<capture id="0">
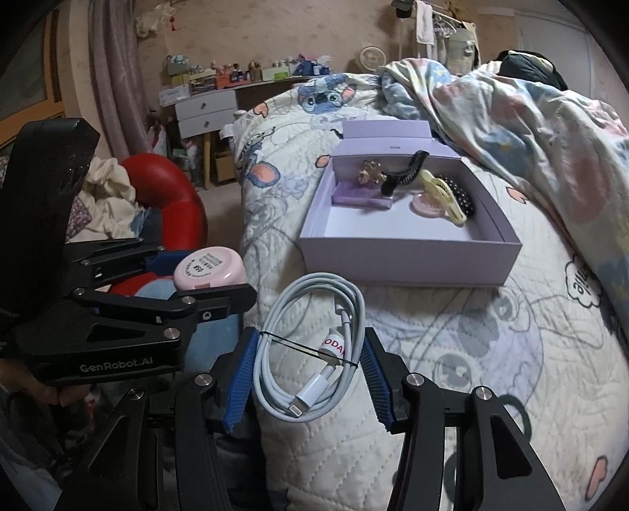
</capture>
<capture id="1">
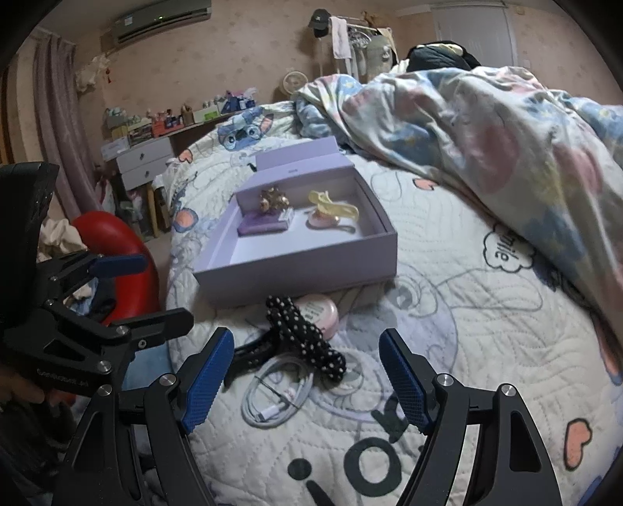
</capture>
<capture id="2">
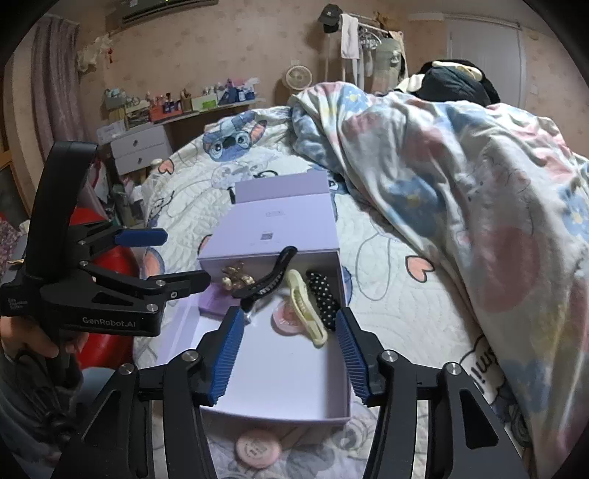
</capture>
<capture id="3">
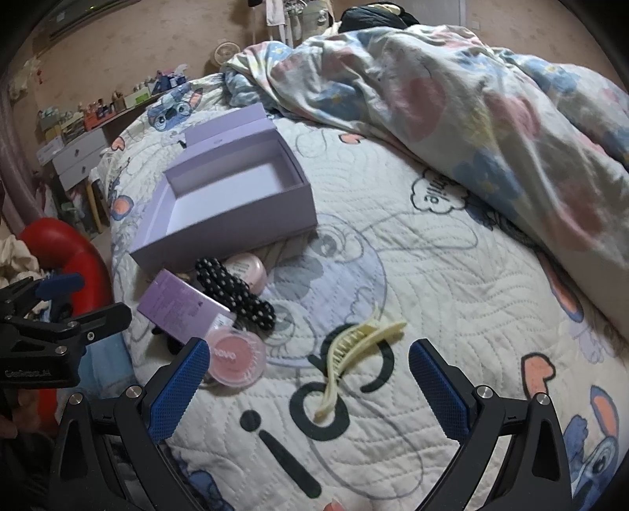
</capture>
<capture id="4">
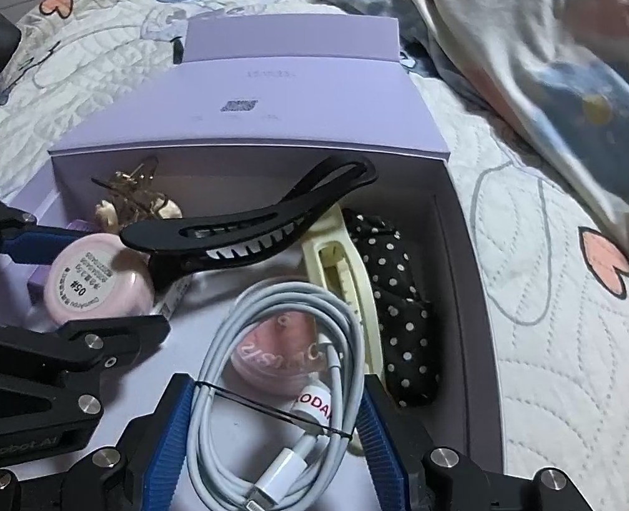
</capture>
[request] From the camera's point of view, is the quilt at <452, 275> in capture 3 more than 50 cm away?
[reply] no
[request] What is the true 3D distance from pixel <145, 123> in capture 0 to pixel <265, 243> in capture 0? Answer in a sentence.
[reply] I'd say 173.4 cm.
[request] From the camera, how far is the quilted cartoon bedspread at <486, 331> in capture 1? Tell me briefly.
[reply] Around 19.1 cm.
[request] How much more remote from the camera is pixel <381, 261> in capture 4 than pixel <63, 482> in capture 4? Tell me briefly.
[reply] Around 10.7 cm deeper.
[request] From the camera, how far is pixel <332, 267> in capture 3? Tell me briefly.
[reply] Approximately 25.7 cm.
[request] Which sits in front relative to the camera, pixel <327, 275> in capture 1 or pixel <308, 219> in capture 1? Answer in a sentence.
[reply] Pretty sure it's pixel <327, 275> in capture 1.
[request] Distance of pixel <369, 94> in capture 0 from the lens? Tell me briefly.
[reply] Somewhere near 72.7 cm.
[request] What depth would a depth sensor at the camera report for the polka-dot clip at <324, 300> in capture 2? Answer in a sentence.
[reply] Its depth is about 29.3 cm.
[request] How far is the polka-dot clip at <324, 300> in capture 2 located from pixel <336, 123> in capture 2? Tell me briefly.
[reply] Somewhere around 56.3 cm.
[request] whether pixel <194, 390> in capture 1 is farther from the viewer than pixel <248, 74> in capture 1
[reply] no
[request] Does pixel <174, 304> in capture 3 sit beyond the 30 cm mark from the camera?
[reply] no
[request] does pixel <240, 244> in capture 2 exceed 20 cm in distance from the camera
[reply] yes
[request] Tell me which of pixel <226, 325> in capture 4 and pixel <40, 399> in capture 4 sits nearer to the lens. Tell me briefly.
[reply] Should be pixel <40, 399> in capture 4.
